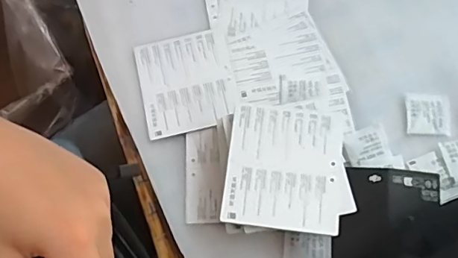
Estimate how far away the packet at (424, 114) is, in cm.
43.9
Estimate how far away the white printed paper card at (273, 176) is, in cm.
38.0
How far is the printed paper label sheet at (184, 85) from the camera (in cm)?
45.6
